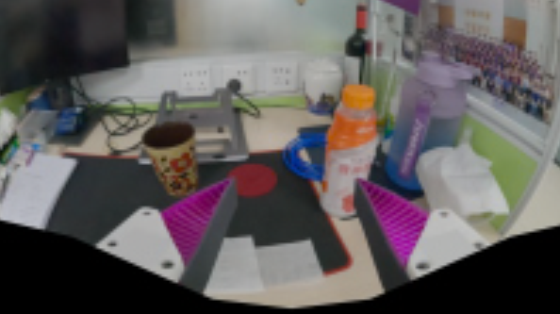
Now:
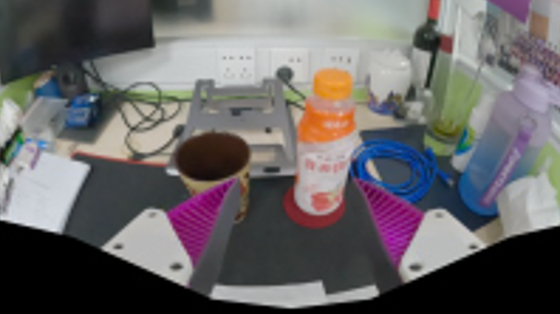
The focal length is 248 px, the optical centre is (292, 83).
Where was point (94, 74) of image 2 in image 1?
[80, 90]
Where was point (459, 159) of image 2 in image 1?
[386, 144]
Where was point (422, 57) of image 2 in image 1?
[353, 63]
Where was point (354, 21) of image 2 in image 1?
[292, 38]
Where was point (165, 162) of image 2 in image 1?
[137, 155]
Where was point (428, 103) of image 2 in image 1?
hidden
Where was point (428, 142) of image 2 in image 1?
hidden
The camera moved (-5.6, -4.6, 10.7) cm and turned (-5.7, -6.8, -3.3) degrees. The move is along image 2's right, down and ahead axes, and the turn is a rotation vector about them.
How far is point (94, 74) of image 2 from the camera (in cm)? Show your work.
Match in image 1: (80, 90)
Lens distortion: too large to triangulate
Depth by eye ≈ 49.7 cm
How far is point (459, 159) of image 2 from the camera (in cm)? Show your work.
Match in image 1: (386, 144)
Lens distortion: too large to triangulate
Depth by eye ≈ 34.2 cm
